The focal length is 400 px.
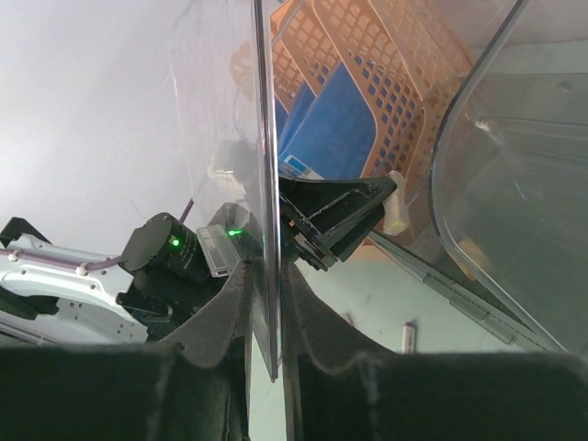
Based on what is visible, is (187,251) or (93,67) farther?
(93,67)

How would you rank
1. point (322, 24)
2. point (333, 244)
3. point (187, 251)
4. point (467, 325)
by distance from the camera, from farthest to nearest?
1. point (322, 24)
2. point (467, 325)
3. point (333, 244)
4. point (187, 251)

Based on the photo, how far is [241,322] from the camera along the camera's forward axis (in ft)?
0.284

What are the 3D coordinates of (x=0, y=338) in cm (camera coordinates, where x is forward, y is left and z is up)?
(79.4, 61.8, -24.9)

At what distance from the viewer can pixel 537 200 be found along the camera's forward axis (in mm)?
369

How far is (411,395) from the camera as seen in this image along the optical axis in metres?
0.032

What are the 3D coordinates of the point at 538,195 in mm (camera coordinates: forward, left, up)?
(370, -222, 23)

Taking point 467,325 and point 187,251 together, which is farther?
point 467,325

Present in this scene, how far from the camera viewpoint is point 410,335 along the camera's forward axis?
46.6cm

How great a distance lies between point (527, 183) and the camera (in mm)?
381

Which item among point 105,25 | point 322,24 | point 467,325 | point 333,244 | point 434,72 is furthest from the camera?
point 105,25

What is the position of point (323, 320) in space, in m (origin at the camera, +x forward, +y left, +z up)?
(0.088, -0.006, -0.022)

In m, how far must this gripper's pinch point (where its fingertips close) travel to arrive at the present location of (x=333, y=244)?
0.199

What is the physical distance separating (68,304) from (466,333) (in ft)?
1.686

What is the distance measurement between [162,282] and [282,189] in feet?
0.431

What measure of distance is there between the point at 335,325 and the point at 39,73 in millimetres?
949

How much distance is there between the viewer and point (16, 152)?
81.8 cm

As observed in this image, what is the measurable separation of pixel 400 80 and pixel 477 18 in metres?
0.125

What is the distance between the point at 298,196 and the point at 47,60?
29.35 inches

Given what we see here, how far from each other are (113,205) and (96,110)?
0.726ft

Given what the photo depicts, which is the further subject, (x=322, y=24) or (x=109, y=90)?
(x=109, y=90)

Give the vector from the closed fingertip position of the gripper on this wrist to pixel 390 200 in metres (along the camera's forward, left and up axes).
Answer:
(0.202, -0.093, 0.034)

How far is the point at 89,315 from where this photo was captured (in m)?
0.571

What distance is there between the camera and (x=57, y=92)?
81.5cm

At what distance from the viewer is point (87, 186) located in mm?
896

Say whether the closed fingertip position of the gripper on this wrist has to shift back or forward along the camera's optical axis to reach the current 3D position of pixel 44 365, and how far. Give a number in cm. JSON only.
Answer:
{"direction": "back", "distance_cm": 11.8}

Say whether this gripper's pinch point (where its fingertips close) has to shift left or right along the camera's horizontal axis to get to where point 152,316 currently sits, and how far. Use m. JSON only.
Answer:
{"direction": "left", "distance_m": 0.128}
